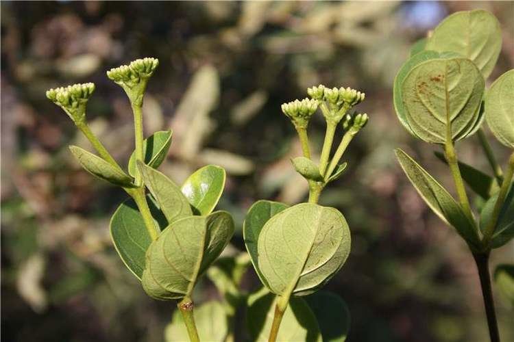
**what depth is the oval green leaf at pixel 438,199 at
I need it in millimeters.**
I'd say 528 mm.

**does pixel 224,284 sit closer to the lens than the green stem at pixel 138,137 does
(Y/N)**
N

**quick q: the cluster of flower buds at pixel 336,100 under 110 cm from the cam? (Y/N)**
Y

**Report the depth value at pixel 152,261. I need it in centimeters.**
Depth: 49.1 cm.

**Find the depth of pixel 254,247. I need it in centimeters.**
Depth: 52.0 cm.

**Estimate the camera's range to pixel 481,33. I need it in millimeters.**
Roughly 613 mm.

